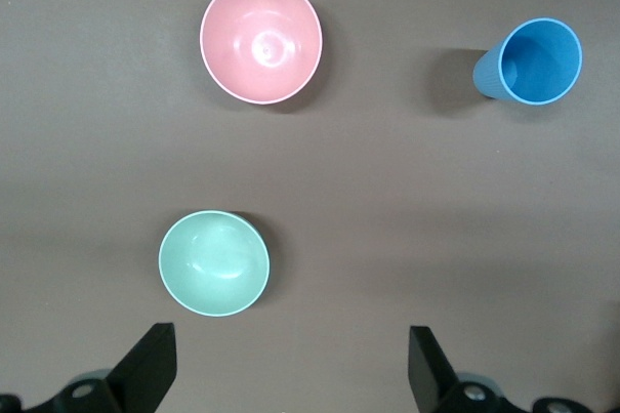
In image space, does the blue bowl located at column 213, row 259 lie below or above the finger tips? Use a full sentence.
The blue bowl located at column 213, row 259 appears above the finger tips in the photo.

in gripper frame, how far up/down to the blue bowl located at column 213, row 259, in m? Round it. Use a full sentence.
The TCP, moving up or down in the gripper's frame to center on the blue bowl located at column 213, row 259, needs to go 0.07 m down.

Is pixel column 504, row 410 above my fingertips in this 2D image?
No.

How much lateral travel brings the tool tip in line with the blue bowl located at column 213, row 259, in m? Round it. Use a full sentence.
The left-right offset of the blue bowl located at column 213, row 259 with respect to the end effector is 0.13 m to the left.

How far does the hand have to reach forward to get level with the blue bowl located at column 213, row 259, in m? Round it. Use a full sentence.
Ignoring sideways offset, the blue bowl located at column 213, row 259 is ahead of the fingertips along the tool axis by 0.36 m.

